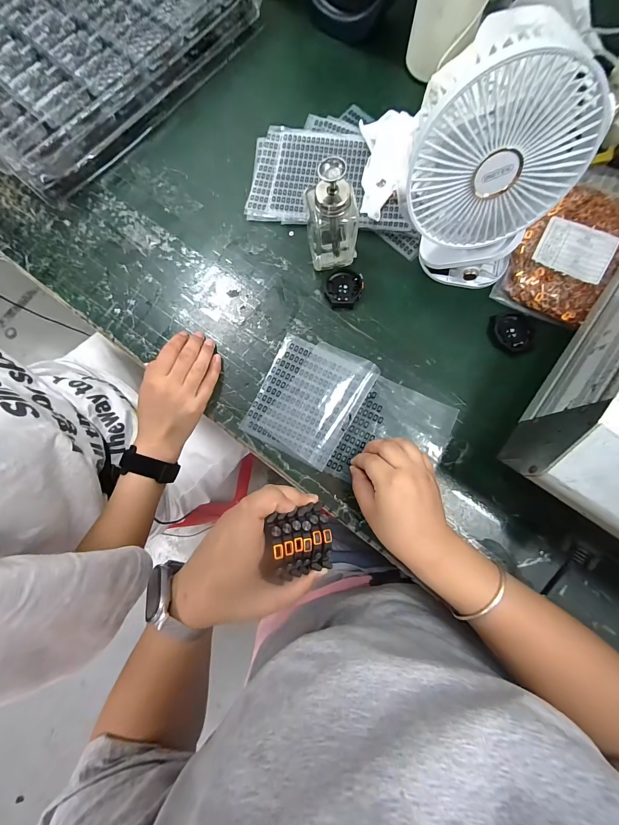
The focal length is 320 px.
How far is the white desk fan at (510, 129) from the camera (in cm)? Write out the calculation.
Edge pixels: (591, 50), (420, 257)
Real size ≈ 26.6 cm
Size in the image = √((591 - 420)² + (257 - 50)²) = 268 px
Depth = focal length · real size / size in the image = 320 · 26.6 / 268 = 31.8 cm
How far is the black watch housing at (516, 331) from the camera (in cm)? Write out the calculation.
Edge pixels: (494, 333), (534, 333)
Real size ≈ 4.9 cm
Size in the image = 534 - 494 = 40 px
Depth = focal length · real size / size in the image = 320 · 4.9 / 40 = 39.2 cm
